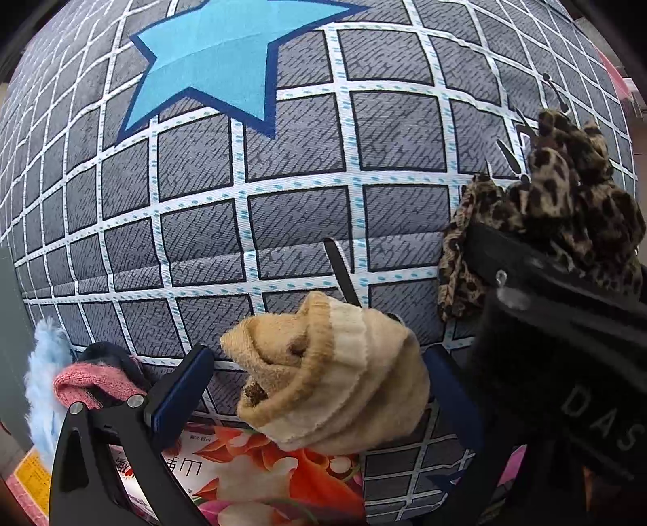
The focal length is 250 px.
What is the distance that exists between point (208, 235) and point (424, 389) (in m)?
0.11

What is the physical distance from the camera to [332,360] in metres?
0.07

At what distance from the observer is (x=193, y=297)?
10.2cm

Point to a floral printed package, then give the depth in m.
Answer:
[258,473], 0.088 m

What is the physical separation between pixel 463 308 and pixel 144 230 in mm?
148

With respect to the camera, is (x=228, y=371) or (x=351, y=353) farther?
(x=228, y=371)

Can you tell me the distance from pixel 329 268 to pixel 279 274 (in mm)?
20

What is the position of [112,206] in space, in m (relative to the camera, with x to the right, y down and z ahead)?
(-0.104, -0.035, 0.091)

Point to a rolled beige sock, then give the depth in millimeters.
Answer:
[335, 376], 71 millimeters

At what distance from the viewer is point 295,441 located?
0.259 feet

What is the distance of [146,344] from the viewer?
110 mm

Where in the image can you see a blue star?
(218,60)

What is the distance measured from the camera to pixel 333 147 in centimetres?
8.4

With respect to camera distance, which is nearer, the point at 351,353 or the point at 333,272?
the point at 351,353

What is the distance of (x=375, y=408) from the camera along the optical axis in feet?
0.26

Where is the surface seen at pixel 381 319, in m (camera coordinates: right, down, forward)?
(0.022, 0.015, 0.083)

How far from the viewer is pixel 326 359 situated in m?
0.07

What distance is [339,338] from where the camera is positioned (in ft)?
0.24

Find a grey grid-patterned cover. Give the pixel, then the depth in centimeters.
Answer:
(299, 133), 8.3 centimeters

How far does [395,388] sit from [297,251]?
6.4 cm

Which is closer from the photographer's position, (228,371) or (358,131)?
(358,131)
